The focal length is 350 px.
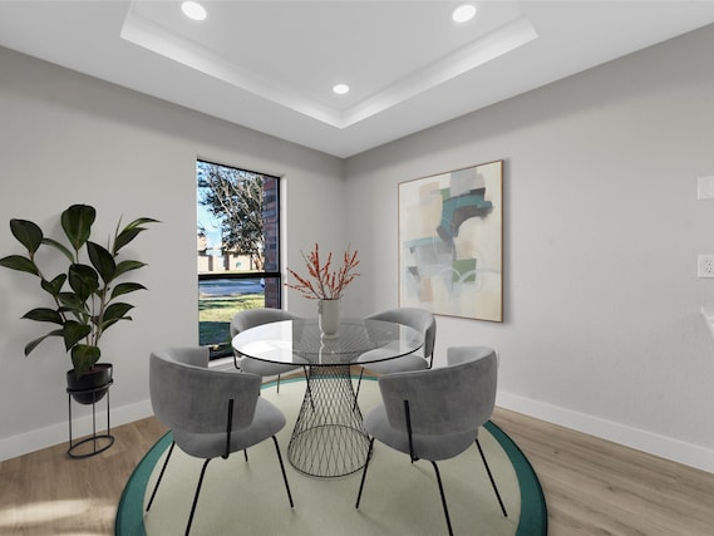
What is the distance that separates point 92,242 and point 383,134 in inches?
110

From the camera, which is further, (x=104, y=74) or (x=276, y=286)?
(x=276, y=286)

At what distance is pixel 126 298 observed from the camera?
2.70 m

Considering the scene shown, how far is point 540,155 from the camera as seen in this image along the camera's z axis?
290 centimetres

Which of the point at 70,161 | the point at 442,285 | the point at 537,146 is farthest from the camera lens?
the point at 442,285

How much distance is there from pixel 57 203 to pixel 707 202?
4165mm

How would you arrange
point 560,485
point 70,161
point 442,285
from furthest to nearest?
1. point 442,285
2. point 70,161
3. point 560,485

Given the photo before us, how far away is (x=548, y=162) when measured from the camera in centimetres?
285

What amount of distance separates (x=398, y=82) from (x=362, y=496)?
3037mm

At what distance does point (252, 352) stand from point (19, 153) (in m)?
2.08

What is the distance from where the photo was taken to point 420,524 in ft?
5.57

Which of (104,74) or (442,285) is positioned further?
(442,285)

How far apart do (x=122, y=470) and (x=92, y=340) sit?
91cm

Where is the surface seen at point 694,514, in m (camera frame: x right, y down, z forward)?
(1.66, 1.22, 1.84)

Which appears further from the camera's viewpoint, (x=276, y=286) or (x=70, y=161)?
(x=276, y=286)

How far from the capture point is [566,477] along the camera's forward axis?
2110mm

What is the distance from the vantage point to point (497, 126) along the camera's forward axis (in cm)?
312

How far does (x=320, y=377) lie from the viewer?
3636mm

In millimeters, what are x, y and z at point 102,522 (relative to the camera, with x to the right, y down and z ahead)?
(-1233, 1231, 1653)

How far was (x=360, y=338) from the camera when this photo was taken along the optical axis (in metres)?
2.20

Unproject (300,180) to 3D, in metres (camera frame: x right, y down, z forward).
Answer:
(-0.66, -1.01, 4.05)

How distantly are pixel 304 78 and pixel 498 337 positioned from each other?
108 inches

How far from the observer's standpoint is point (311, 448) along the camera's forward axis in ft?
7.71
